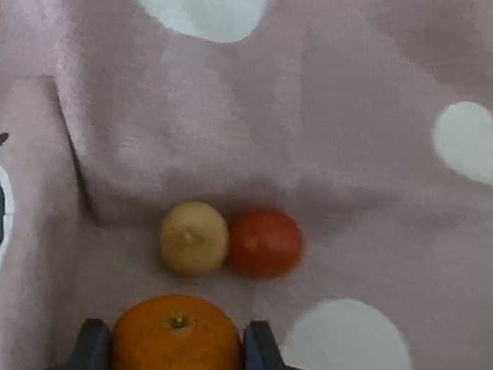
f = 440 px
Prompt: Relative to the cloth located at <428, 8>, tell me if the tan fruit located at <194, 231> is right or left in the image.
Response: left

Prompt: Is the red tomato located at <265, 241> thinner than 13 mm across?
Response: no

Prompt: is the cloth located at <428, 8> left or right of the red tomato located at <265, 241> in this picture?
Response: right

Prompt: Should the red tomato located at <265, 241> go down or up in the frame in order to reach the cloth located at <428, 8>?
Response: up

